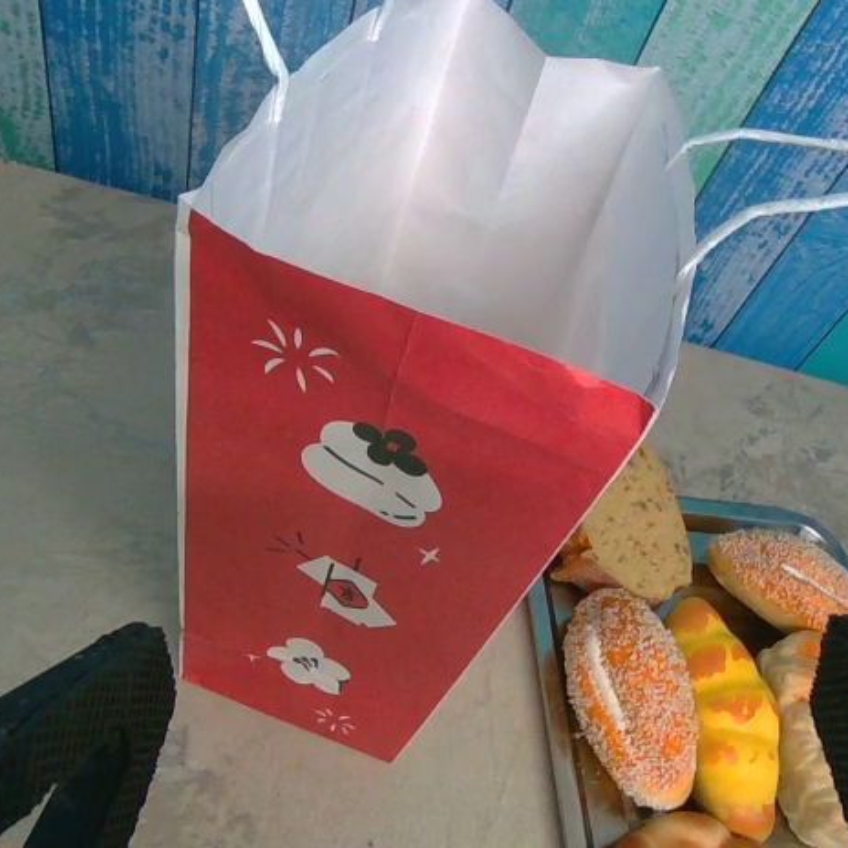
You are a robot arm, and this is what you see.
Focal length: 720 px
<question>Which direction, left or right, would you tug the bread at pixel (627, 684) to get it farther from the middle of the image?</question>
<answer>right</answer>
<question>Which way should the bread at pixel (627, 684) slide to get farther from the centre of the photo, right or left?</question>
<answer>right</answer>
